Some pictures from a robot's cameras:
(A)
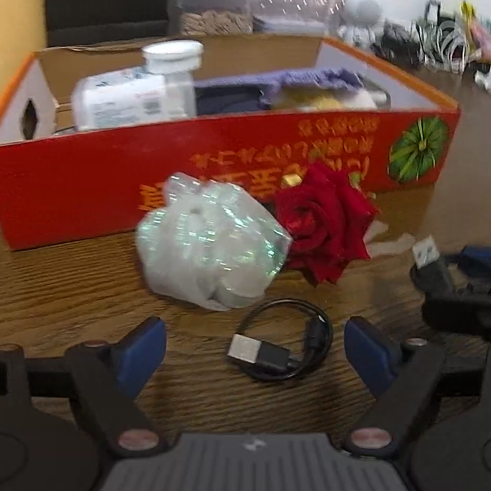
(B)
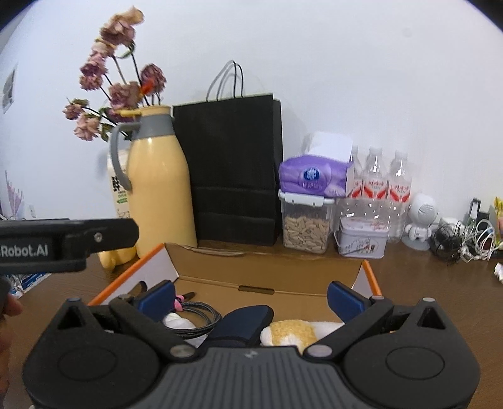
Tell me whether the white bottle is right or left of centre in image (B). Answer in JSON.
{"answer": "right"}
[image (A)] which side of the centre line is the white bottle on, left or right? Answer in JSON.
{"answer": "left"}
